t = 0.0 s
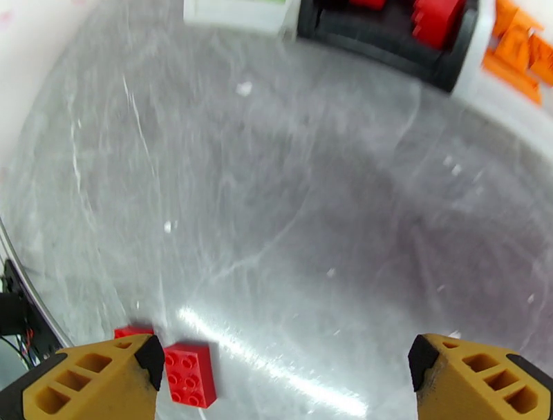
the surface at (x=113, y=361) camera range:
0.06 metres
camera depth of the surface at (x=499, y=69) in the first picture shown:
0.14 metres
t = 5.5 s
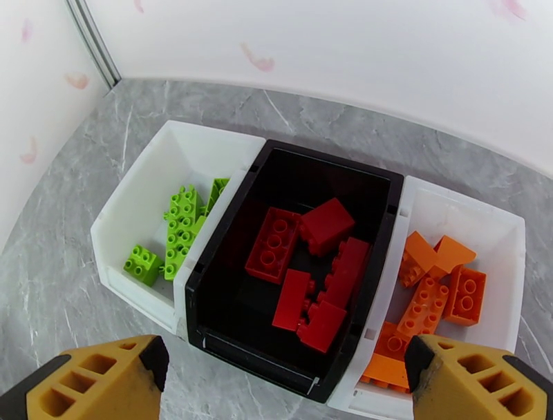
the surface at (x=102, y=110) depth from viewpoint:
0.47 metres
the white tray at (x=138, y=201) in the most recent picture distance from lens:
0.27 metres
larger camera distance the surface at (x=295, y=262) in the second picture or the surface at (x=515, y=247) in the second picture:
the surface at (x=295, y=262) in the second picture
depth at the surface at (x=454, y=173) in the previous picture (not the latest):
0.18 metres
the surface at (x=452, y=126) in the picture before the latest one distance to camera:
0.18 metres
